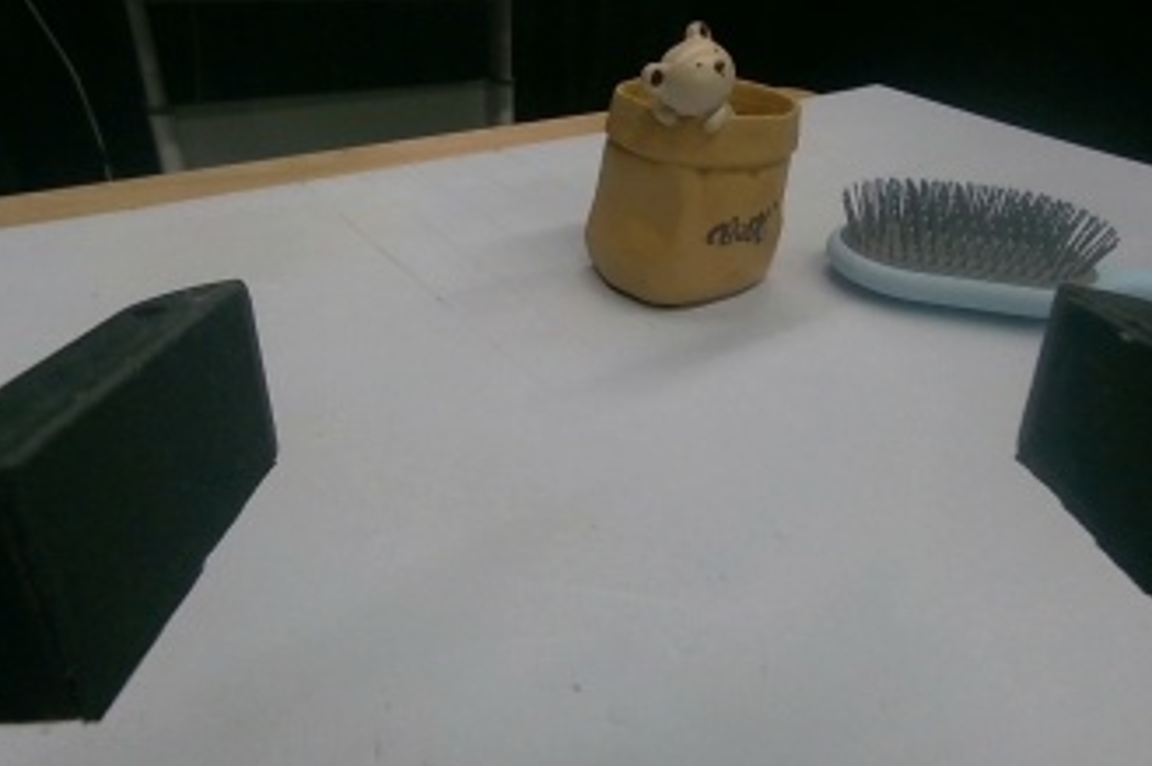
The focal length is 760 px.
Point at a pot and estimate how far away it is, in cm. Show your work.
Pixel: (691, 194)
Edge pixels: (599, 174), (782, 209)
Size in pixels = sqrt((782 - 599)^2 + (209 - 174)^2) = 186 px
Real size ≈ 7.6 cm
Depth = focal length * real size / size in pixels = 760 * 7.6 / 186 = 31.1 cm
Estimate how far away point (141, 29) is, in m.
1.372
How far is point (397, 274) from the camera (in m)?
0.319
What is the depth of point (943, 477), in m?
0.233
